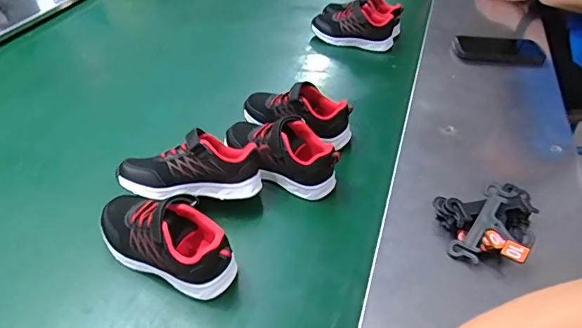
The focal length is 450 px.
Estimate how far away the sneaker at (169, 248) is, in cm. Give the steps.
Edge pixels: (103, 207), (238, 271)
True size parallel to the image plane ~ 16.0 cm
Size in the image = sqrt((238 - 103)**2 + (271 - 207)**2) = 149 px
Distance = focal length * true size / size in the image = 450 * 16.0 / 149 = 48.3 cm
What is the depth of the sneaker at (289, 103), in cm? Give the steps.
Edge pixels: (245, 100), (351, 135)
True size parallel to the image plane ~ 16.7 cm
Size in the image = sqrt((351 - 245)**2 + (135 - 100)**2) = 112 px
Distance = focal length * true size / size in the image = 450 * 16.7 / 112 = 67.1 cm
